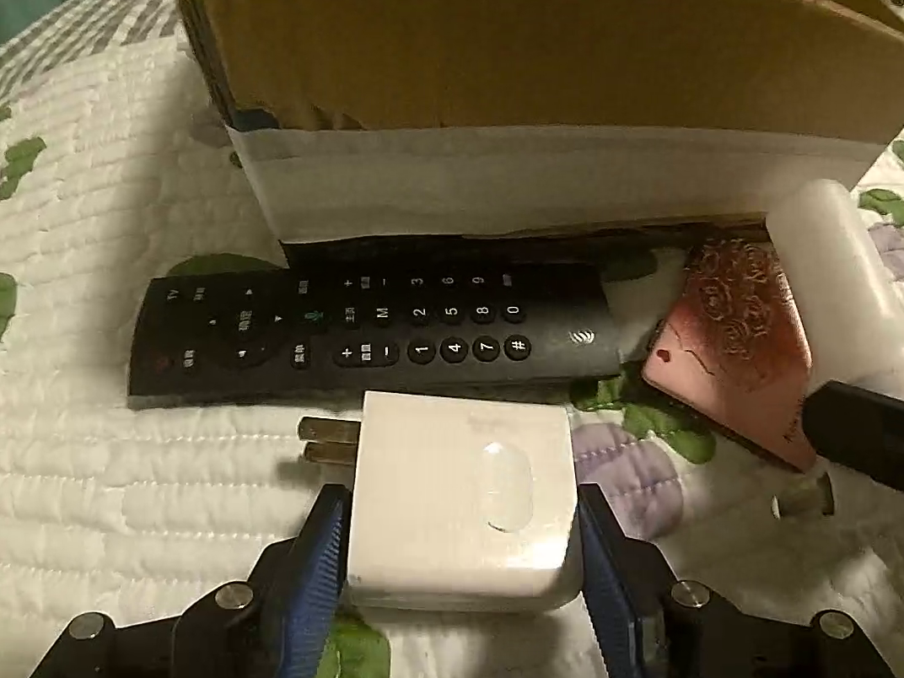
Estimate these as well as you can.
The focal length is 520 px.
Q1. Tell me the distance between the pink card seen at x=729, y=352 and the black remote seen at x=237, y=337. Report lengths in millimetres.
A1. Around 150 millimetres, point to point.

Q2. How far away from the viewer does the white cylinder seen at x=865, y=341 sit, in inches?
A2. Close to 4.0 inches.

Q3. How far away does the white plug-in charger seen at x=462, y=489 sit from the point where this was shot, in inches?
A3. That's 4.4 inches.

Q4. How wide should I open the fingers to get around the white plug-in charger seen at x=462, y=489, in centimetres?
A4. 4.9 centimetres wide.

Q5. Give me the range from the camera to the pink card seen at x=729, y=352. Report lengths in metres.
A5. I'd say 0.148 metres.

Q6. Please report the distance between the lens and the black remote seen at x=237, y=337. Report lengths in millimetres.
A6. The camera is 142 millimetres from the black remote seen at x=237, y=337.

